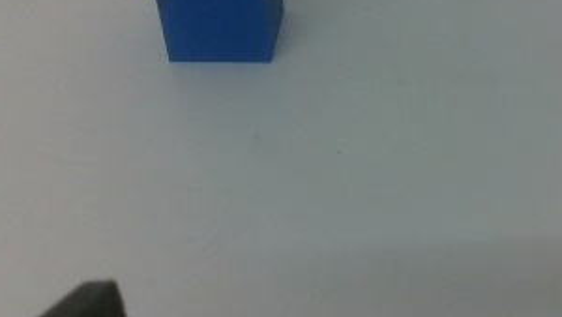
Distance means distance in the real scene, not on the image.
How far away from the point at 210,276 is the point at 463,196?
98 mm

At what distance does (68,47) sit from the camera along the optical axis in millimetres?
429

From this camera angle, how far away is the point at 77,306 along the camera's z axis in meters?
0.111

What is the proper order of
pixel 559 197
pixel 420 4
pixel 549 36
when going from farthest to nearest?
pixel 420 4
pixel 549 36
pixel 559 197

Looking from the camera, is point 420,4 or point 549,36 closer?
point 549,36

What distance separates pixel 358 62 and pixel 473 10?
7.3cm

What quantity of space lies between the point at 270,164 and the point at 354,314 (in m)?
0.085

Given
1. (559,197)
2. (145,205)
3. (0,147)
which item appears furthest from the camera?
(0,147)

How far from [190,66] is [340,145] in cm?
9.6

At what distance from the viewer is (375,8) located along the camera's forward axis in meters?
0.433

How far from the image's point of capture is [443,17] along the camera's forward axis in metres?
0.421

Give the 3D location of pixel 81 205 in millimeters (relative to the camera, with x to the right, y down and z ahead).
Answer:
(-76, 18, 335)

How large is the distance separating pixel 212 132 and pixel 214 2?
0.059 m

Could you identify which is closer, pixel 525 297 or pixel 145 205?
pixel 525 297

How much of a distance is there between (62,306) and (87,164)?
0.248 m

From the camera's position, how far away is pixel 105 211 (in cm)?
33.1

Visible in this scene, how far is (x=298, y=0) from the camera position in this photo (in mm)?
447

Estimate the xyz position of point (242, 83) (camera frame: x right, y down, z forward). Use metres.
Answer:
(-0.018, -0.034, 0.391)

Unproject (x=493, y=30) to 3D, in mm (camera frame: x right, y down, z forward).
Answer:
(104, -63, 407)

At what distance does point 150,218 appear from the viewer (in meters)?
0.326

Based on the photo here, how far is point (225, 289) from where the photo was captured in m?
0.294

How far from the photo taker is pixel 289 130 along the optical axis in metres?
0.360

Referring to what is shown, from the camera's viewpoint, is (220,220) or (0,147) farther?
(0,147)
